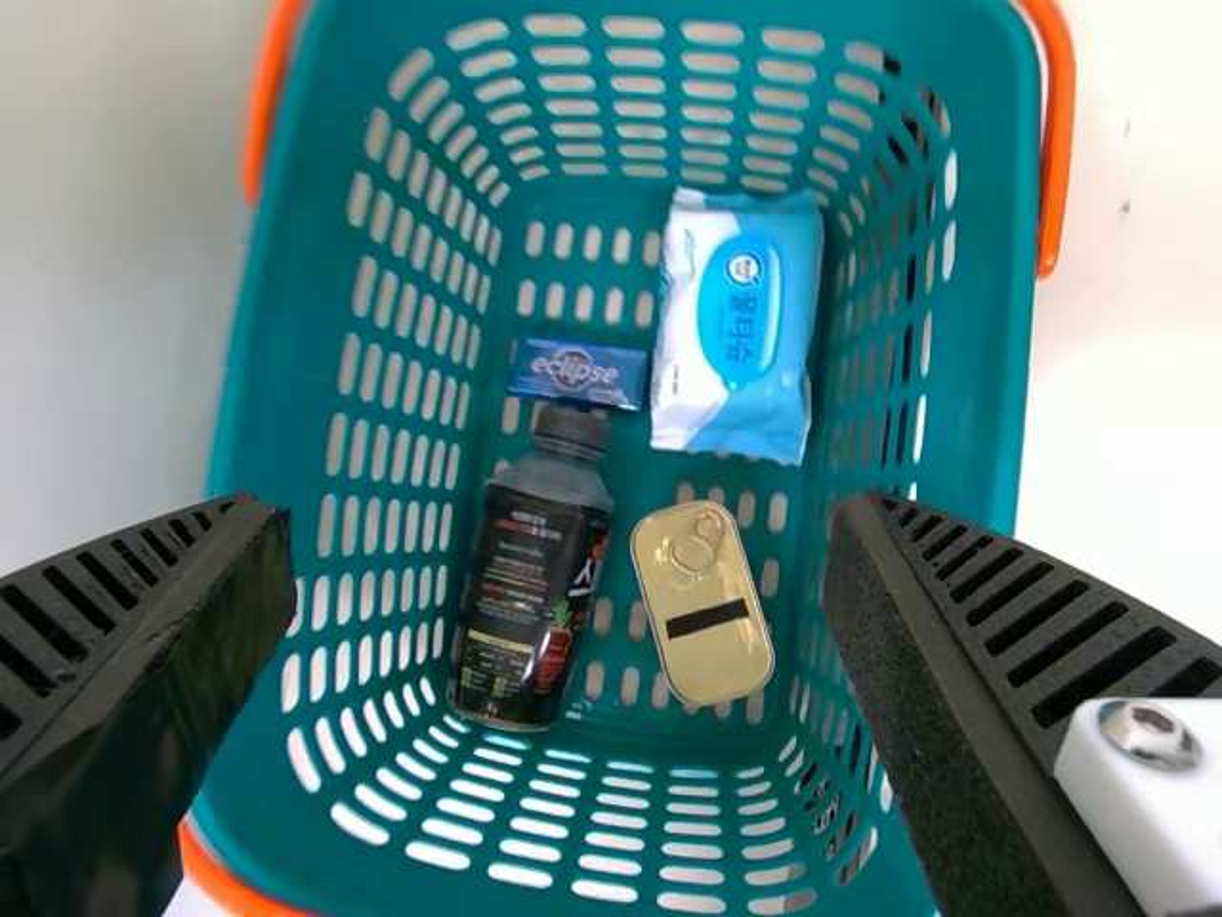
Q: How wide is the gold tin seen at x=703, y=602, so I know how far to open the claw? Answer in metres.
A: 0.055 m
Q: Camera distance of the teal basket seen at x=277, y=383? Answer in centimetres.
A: 26.2 cm
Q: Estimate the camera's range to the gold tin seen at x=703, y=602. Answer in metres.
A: 0.380 m
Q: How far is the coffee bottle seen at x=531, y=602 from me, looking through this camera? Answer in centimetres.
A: 36.8 cm
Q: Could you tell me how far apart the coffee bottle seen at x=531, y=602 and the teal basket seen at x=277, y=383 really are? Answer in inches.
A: 6.5 in
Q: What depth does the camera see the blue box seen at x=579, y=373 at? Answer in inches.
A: 16.6 in
